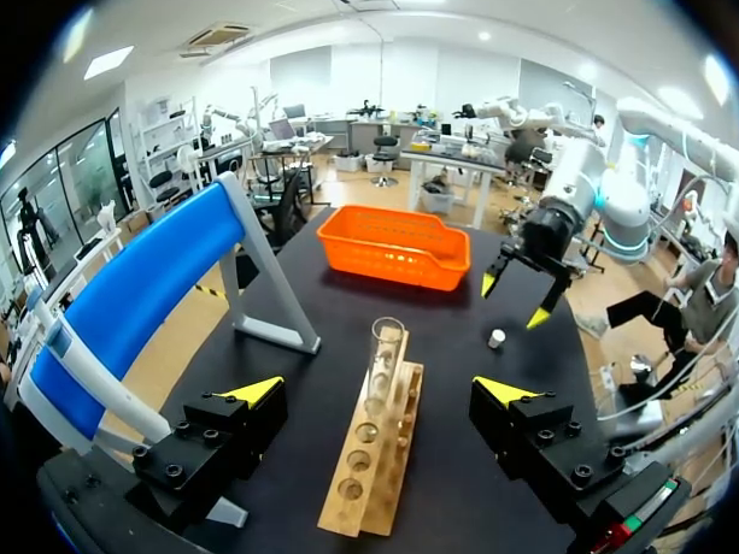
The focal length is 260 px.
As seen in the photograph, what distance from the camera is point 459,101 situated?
3738 millimetres

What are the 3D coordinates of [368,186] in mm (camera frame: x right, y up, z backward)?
(-19, 1155, -3107)

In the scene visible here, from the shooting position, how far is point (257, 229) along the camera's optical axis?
10.40 inches

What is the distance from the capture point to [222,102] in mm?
3681

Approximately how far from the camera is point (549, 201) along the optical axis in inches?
12.75

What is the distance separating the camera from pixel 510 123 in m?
1.238

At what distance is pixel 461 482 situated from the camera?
0.220m

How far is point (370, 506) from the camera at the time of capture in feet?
0.638

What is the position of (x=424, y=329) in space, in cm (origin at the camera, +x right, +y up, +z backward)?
(9.3, -8.7, -41.5)

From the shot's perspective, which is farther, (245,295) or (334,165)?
(334,165)

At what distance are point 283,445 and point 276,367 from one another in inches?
4.86

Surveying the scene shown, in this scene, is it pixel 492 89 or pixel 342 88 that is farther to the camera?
pixel 342 88

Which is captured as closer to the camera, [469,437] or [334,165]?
[469,437]

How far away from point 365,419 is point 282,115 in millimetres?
3531

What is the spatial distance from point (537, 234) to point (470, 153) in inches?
57.40

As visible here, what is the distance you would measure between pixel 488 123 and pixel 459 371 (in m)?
4.386

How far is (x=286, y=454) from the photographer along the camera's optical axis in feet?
0.827
